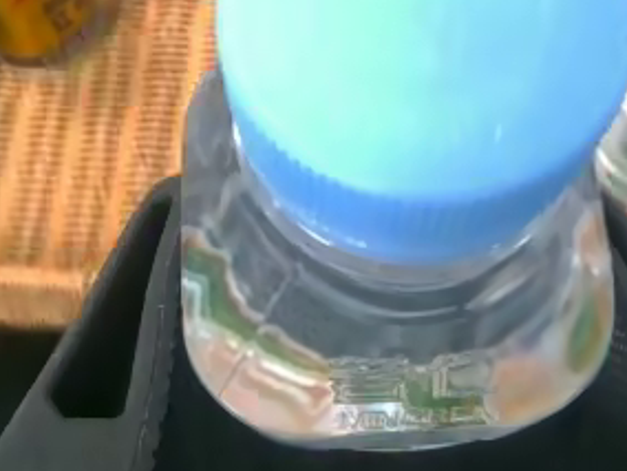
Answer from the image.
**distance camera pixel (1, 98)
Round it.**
about 39 cm

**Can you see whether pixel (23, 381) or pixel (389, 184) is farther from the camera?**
pixel (23, 381)

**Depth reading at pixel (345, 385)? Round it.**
about 10 cm

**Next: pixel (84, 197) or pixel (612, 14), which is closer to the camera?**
pixel (612, 14)

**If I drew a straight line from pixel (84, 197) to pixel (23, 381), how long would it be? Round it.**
about 9 cm

